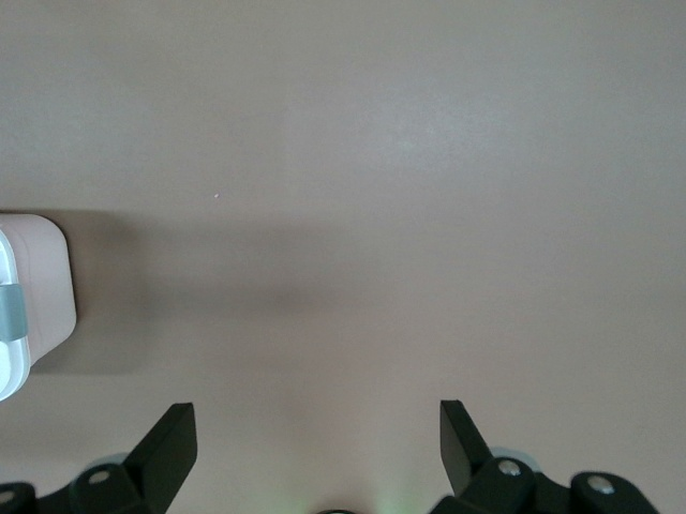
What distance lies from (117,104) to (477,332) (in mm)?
604

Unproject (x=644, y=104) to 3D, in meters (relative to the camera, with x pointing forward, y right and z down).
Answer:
(0.542, 0.395, -0.204)

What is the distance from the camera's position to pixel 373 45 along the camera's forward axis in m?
0.536

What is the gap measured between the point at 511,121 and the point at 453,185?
112 mm

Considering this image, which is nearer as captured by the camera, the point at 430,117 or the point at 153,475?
the point at 153,475

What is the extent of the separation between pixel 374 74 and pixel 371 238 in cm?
21.9

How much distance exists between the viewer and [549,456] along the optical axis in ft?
2.158

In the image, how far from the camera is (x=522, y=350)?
621 mm

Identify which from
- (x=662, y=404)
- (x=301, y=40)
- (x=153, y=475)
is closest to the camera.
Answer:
(x=153, y=475)

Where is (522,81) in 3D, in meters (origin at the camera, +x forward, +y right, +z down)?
(0.540, 0.232, -0.232)

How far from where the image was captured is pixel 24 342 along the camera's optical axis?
0.490 m

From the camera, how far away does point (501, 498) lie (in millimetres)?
93

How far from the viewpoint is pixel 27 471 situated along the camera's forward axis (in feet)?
2.271

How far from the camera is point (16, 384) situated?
1.620 ft

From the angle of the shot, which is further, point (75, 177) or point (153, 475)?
point (75, 177)

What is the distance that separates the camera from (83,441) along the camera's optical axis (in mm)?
678

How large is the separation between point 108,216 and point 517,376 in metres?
0.651
